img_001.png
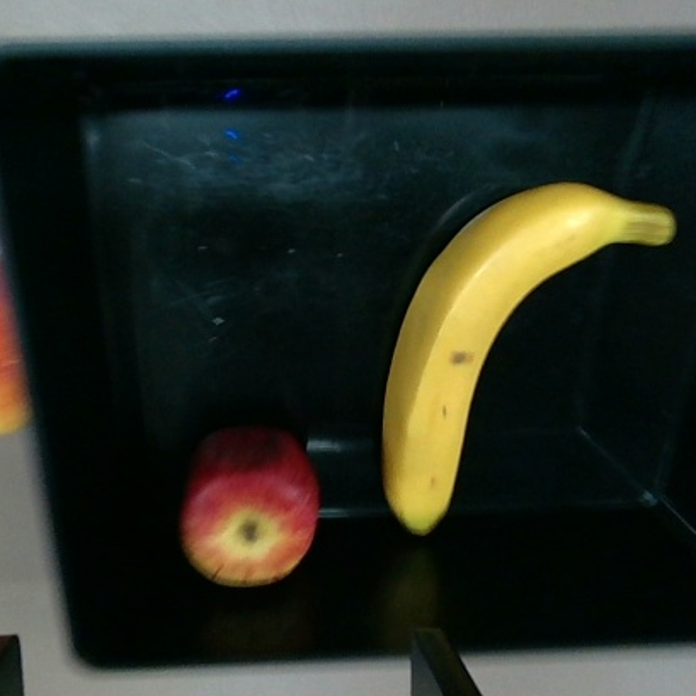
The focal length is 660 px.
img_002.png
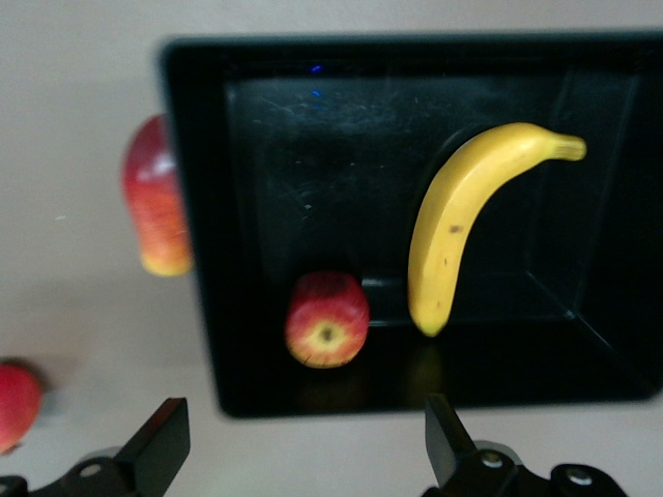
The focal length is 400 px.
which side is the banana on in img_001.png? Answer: right
